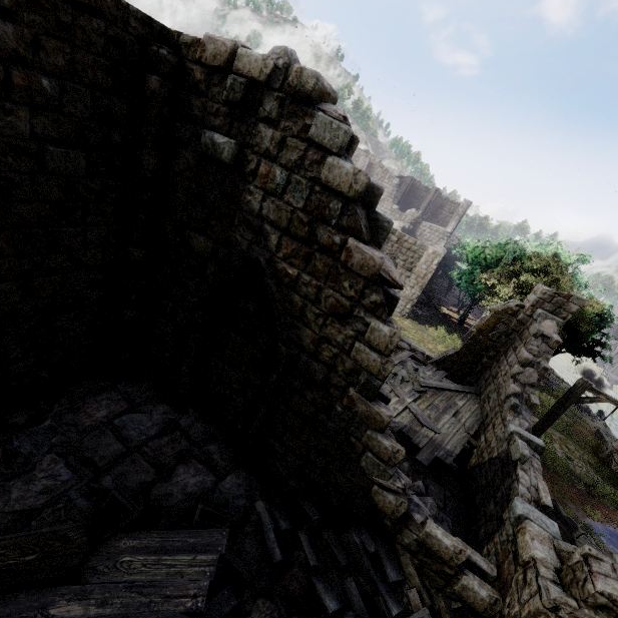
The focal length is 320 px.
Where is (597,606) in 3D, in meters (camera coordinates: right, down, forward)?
(3.78, 3.89, 4.20)

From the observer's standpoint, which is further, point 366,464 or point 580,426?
point 580,426

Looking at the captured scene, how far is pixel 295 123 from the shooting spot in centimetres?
466

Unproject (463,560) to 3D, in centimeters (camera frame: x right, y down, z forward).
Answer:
(240, 391, 498)

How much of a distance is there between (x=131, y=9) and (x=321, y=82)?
2.90 meters

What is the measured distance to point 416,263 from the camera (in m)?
25.2

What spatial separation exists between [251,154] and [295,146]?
77 cm

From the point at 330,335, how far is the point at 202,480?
3.90 m

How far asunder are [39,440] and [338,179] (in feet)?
22.4

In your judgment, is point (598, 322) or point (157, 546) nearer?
point (157, 546)

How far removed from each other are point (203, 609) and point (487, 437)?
883 cm

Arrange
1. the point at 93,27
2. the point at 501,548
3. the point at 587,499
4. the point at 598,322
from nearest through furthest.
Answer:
the point at 93,27 → the point at 501,548 → the point at 587,499 → the point at 598,322

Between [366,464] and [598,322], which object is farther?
[598,322]

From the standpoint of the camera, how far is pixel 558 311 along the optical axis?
11658 mm

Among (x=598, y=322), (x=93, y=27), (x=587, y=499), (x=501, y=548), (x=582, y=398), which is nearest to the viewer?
(x=93, y=27)

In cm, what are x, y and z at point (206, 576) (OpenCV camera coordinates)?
(-134, 351, 416)

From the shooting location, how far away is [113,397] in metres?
6.97

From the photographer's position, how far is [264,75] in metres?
4.63

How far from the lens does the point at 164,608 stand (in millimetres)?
3816

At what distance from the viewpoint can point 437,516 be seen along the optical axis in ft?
23.2

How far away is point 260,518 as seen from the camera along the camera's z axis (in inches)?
232

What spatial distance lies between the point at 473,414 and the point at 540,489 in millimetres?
4058

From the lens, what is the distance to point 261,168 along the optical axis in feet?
16.5
